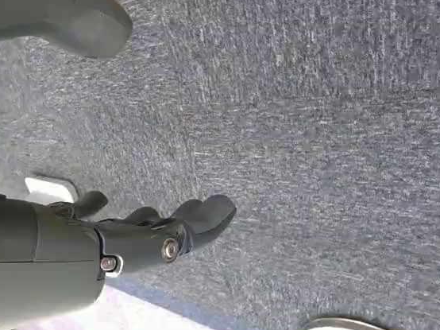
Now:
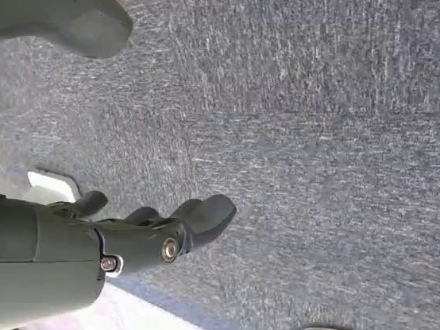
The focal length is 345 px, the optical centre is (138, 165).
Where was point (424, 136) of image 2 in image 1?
[425, 113]
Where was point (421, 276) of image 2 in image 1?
[429, 257]
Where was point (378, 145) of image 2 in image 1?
[379, 125]
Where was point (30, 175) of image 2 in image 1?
[28, 181]
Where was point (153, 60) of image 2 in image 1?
[147, 54]
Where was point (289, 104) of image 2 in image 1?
[287, 90]
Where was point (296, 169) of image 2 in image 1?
[297, 156]
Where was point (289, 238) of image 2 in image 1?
[293, 228]
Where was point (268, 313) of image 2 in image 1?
[275, 307]
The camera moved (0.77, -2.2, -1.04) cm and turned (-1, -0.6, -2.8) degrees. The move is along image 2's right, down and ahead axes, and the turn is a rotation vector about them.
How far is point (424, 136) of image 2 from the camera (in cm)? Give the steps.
In image 1: (425, 113)
Lens distortion: small
With the camera's turn undone = (425, 113) rotated by (1, 0.6, 2.8) degrees = (434, 121)
Parallax in y = 121 - 136 = -15 px
Pixels from centre = 121 - 165 = -44 px
Depth = (focal length * move down - pixels from centre * move ahead) / parallax = (345 * (-2.2) - (-44) * (-1.04)) / (-15) = (-759 - 45.76) / (-15) = -804.76 / (-15) = 53.7 cm
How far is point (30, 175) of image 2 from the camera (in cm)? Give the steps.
In image 1: (28, 181)
Lens distortion: small
With the camera's turn undone = (28, 181) rotated by (1, 0.6, 2.8) degrees = (32, 170)
Parallax in y = 170 - 175 = -5 px, too small to triangulate
Depth by eye ~ 148.2 cm
